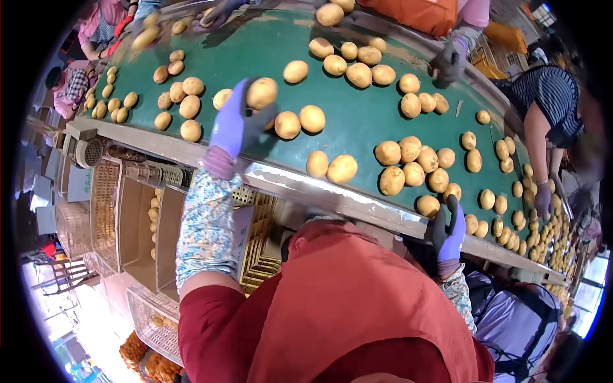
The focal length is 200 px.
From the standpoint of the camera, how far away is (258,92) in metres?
0.249

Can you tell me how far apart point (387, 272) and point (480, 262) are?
1.518 m

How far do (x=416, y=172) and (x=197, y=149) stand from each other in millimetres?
467

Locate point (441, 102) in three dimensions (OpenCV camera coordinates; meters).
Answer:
(0.318, -0.249, 0.379)

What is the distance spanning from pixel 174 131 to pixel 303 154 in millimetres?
342

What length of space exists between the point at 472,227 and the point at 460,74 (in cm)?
41.8

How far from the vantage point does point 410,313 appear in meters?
0.190

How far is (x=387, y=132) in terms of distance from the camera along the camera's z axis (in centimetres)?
41.3

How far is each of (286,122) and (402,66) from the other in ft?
1.208

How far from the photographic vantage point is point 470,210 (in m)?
0.427

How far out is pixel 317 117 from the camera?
366mm

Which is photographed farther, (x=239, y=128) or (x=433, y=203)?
(x=433, y=203)

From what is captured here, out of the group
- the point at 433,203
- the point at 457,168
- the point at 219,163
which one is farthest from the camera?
the point at 457,168

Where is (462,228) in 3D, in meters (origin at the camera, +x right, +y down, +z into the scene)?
(0.308, 0.059, 0.324)

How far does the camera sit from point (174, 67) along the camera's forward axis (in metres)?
0.337

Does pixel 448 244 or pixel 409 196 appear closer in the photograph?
pixel 448 244

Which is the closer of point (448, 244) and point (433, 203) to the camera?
point (448, 244)

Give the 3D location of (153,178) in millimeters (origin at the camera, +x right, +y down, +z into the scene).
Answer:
(-777, -105, 696)

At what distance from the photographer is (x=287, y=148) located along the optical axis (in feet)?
1.343

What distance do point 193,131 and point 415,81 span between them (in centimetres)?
53.2

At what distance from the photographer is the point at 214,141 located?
0.256 meters

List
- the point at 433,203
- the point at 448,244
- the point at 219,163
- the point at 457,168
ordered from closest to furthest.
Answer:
the point at 219,163 < the point at 448,244 < the point at 433,203 < the point at 457,168

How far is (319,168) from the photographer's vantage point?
1.238 ft
